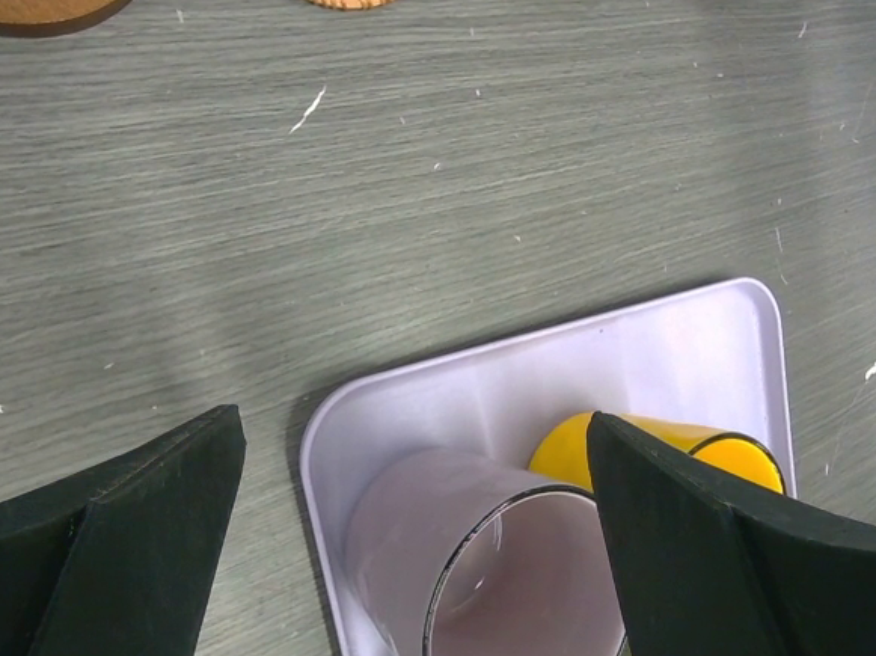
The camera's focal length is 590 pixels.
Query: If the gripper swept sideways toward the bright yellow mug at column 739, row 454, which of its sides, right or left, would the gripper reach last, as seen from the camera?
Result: right
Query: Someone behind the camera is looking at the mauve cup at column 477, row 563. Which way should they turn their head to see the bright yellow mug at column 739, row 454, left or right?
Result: right
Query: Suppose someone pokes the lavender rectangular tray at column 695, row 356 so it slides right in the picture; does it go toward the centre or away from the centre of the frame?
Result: away from the centre
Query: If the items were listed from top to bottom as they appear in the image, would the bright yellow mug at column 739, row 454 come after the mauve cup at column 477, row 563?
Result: no
